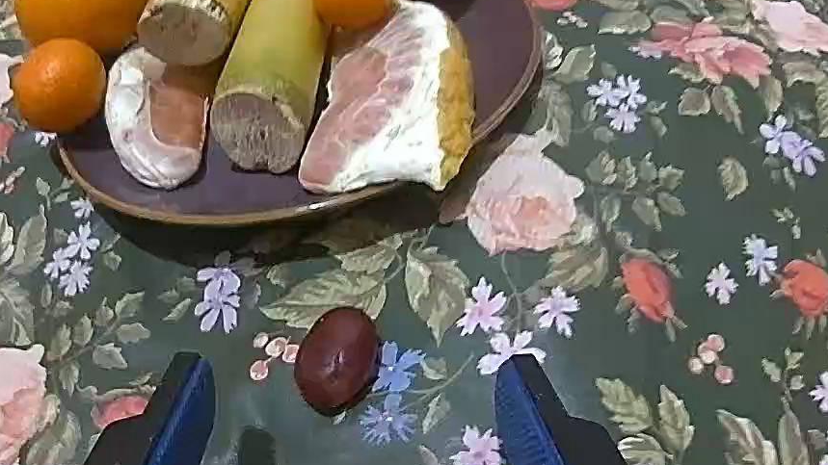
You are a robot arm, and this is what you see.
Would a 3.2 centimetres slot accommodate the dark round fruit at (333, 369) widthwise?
Yes.
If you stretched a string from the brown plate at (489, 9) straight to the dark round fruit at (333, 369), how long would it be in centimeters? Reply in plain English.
Straight line: 15.8 centimetres.
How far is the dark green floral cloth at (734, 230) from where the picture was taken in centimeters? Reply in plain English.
Somewhere near 16.0 centimetres.
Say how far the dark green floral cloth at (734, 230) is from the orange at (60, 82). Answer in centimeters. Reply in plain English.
approx 23.2 centimetres
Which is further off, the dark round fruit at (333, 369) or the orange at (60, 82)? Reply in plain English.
It would be the orange.
